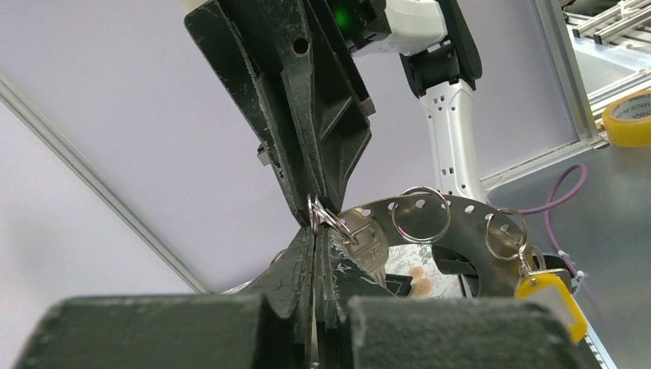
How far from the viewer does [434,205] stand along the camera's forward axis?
0.147 m

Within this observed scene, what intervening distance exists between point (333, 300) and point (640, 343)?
1.535 feet

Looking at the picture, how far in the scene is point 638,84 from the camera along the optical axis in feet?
2.331

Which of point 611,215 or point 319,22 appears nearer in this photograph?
point 319,22

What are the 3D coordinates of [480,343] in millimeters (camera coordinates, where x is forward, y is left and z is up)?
(30, -14, -14)

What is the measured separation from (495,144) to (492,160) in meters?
0.037

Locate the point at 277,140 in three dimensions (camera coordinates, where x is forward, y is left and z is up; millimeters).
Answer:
(158, 22, 19)

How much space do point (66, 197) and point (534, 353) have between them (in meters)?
1.020

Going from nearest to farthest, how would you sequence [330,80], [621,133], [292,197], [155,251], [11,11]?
1. [292,197]
2. [330,80]
3. [621,133]
4. [11,11]
5. [155,251]

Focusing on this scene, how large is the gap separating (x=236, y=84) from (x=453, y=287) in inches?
20.35

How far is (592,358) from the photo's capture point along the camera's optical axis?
372 mm

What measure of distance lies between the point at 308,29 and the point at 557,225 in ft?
1.829

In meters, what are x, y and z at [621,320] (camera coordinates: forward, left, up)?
(0.395, -0.337, -0.154)

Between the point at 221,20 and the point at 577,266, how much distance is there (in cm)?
53.7

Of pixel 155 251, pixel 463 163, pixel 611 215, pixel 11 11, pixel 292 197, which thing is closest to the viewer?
pixel 292 197

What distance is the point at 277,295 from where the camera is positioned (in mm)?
76

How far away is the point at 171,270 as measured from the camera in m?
0.994

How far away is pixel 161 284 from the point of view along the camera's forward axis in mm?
948

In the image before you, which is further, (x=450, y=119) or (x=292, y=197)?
(x=450, y=119)

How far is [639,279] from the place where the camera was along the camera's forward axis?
1.381ft

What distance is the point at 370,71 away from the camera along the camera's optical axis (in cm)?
69.2

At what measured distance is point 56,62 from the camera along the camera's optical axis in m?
0.770

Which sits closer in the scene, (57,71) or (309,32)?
(309,32)
